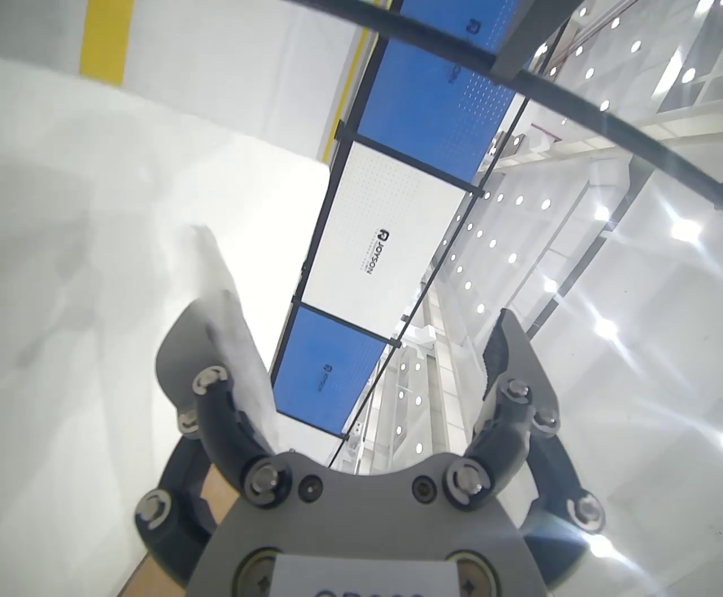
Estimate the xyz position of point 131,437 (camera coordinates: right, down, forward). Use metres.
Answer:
(-0.147, 0.086, 0.158)

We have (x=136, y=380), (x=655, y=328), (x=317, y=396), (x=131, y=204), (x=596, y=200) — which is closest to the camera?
(x=131, y=204)

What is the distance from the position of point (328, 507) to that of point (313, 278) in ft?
8.278

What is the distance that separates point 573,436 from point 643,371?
4.986 ft

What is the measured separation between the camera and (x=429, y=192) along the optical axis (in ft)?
6.870

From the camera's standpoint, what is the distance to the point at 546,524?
0.061m

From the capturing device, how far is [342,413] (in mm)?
3127

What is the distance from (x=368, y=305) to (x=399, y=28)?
228.5 cm

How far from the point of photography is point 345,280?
2.475 m

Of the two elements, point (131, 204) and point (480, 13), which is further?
point (480, 13)

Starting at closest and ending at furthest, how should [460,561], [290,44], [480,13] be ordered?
[460,561], [290,44], [480,13]

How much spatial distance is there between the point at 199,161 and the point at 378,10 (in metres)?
0.313

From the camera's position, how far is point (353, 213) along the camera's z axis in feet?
7.334

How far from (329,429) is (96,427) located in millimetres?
3513

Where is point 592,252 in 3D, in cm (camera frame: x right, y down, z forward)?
(403.3, -81.9, 470.1)

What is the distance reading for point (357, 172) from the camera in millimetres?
2110

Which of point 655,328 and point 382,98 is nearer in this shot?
point 382,98

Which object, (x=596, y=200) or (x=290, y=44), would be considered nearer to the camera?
(x=290, y=44)

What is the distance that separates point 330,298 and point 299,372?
99.9cm

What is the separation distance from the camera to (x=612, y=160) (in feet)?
14.355

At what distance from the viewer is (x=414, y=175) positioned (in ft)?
6.763

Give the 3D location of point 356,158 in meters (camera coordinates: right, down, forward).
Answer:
(-0.096, -1.085, 2.073)

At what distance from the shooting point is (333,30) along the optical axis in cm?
128.0
